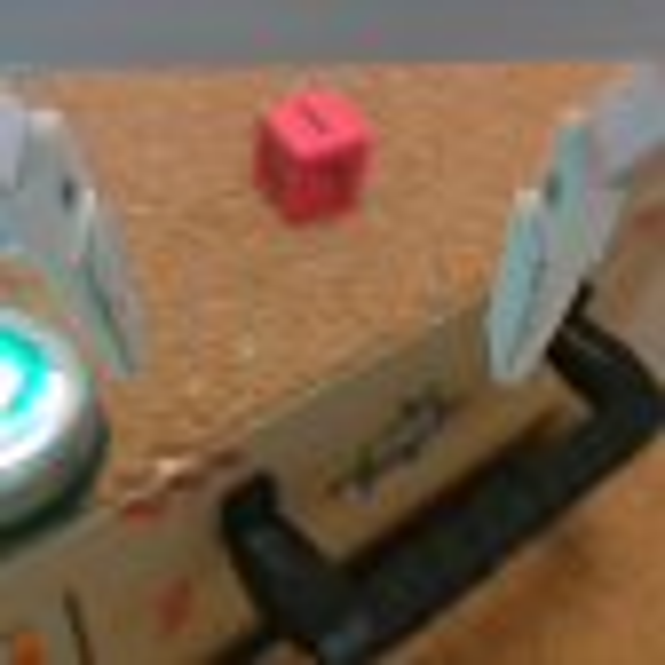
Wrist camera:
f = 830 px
Question: From this vantage point, how far off is point <550, 542>? Give it in m. Just the number.
Answer: 0.506

Question: From this vantage point, how far off is point <193, 281>? Give it in m. Just the number.
Answer: 0.311

Question: From this vantage point, how far off is point <344, 376>? Give it in m. Just the number.
Answer: 0.301

